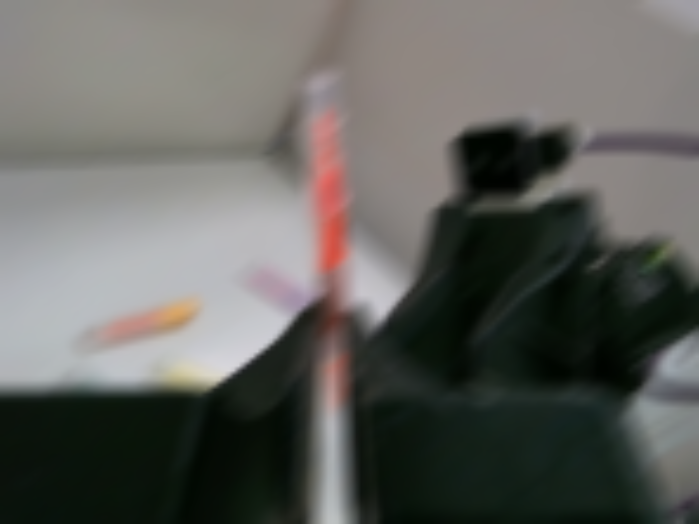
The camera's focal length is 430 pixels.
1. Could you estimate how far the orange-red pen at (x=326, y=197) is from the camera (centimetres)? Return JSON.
{"value_cm": 13.1}
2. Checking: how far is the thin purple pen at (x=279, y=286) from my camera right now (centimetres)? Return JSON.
{"value_cm": 61.4}
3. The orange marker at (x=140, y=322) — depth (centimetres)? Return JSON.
{"value_cm": 46.5}
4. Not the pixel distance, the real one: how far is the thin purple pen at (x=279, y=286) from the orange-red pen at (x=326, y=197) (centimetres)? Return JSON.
{"value_cm": 49.5}
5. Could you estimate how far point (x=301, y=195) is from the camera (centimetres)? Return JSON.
{"value_cm": 86.1}
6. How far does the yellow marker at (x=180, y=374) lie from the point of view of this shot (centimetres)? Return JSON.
{"value_cm": 44.7}
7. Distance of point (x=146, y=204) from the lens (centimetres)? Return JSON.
{"value_cm": 62.8}
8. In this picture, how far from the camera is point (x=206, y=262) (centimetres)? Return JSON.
{"value_cm": 59.9}
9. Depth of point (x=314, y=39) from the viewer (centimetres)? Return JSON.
{"value_cm": 81.0}
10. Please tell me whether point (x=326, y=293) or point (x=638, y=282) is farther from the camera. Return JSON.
{"value": "point (x=638, y=282)"}
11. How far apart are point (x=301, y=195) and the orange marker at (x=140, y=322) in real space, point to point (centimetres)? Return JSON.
{"value_cm": 46.4}
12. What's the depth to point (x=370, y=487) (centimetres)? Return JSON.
{"value_cm": 3.0}
